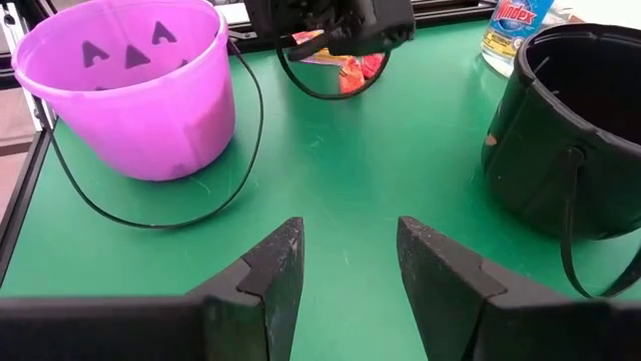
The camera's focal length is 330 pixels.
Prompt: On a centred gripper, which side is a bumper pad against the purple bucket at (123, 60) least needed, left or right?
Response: right

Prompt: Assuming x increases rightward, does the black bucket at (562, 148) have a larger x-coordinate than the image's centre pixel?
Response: yes

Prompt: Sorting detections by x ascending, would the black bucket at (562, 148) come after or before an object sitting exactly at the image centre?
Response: after

